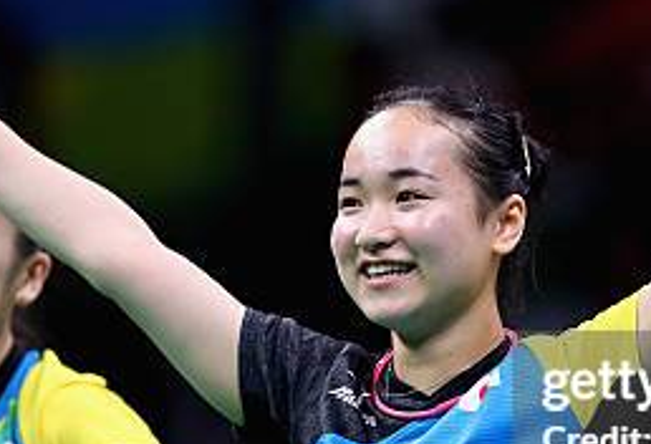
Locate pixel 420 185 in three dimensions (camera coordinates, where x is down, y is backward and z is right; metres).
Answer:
(-0.06, -8.81, 0.14)

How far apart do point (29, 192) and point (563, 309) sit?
35.5ft

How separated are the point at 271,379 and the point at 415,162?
44 cm

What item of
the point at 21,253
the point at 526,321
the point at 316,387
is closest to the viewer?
the point at 316,387

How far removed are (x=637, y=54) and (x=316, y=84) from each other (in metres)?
1.13

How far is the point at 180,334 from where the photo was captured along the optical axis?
896 centimetres

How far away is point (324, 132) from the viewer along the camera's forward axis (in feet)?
66.0

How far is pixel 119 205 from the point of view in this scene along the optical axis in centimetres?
908

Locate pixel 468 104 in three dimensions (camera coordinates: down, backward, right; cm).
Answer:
(-18, -908, 22)

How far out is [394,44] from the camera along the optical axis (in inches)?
800

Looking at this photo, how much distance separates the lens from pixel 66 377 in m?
10.3

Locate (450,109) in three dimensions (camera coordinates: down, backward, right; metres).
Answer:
(-0.17, -9.02, 0.19)

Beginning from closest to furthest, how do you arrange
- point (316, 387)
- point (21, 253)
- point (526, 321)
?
point (316, 387), point (21, 253), point (526, 321)

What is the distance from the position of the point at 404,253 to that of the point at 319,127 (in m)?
11.4

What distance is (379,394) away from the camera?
8.92 m

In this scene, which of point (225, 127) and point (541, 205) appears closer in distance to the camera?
point (541, 205)

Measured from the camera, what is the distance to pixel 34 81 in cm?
1990

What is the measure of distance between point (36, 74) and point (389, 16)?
50.5 inches

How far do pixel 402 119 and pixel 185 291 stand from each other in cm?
43

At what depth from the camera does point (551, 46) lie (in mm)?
20417

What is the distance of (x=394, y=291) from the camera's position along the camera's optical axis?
873cm

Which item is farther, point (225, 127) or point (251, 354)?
point (225, 127)
